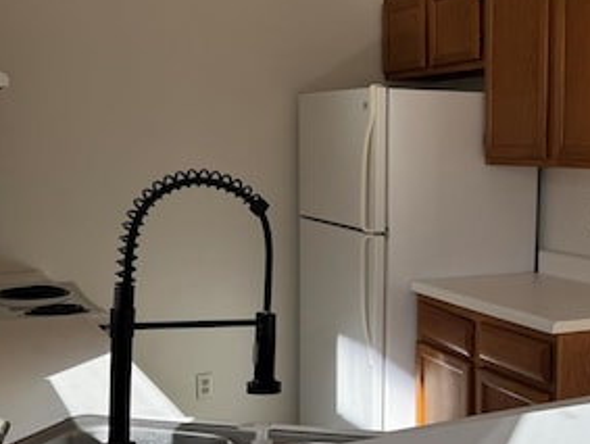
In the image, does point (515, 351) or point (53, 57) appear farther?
point (53, 57)

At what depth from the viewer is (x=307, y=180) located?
13.1 feet

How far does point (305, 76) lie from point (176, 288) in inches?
44.9

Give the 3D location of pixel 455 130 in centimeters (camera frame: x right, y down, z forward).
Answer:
(65, -37, 347)

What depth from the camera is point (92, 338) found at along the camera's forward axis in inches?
98.6

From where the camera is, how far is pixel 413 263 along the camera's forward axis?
343 cm

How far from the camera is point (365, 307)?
3495 millimetres

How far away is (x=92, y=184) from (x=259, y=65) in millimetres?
905

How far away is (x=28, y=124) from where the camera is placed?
12.4 ft

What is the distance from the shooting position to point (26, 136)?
12.4 ft

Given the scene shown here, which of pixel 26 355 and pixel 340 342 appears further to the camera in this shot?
pixel 340 342

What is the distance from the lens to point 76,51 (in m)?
3.83

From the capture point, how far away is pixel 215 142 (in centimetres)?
404

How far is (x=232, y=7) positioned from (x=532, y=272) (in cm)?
178

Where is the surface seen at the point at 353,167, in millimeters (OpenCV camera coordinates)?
(237, -215, 3502)

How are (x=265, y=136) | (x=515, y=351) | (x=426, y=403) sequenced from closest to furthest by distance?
(x=515, y=351) → (x=426, y=403) → (x=265, y=136)

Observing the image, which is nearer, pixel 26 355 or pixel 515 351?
pixel 26 355

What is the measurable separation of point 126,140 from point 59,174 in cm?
30

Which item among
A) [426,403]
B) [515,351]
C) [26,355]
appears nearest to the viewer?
[26,355]

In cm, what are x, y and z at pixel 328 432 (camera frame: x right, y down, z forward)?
(6, 38, 159)

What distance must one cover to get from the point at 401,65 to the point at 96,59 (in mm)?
1331

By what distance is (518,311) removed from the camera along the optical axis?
2827mm

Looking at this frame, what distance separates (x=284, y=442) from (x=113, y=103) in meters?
2.58
